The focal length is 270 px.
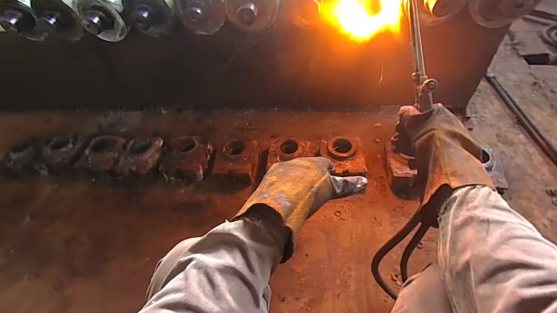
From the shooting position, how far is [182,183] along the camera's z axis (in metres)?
1.001

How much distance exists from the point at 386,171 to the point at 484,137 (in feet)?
1.358

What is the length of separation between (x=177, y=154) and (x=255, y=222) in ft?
2.585

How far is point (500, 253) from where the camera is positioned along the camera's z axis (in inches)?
11.41

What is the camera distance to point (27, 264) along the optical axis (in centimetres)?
81.4

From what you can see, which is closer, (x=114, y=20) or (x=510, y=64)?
(x=114, y=20)

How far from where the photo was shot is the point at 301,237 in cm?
87.1

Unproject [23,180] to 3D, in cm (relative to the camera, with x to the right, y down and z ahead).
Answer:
(-90.5, 8.4, 95.3)

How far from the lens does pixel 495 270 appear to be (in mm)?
285

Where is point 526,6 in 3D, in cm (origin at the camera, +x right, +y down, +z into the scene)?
(56.1, -33.9, 60.8)

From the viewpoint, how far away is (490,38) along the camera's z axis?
85.3 centimetres

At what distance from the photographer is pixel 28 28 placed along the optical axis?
0.855 m

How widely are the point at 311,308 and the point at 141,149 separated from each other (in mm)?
818

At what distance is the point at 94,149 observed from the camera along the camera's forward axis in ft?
3.357

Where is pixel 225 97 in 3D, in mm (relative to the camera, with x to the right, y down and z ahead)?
(-248, -273, 1251)

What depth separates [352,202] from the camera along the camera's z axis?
924mm

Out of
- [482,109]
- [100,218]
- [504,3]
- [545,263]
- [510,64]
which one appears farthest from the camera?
[510,64]

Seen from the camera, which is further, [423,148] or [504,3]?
[504,3]

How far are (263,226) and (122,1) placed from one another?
82.9cm

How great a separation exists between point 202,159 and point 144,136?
0.312 metres

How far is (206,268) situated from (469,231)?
31.7 cm

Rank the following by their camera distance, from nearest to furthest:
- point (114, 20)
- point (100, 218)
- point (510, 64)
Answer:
point (114, 20) < point (100, 218) < point (510, 64)
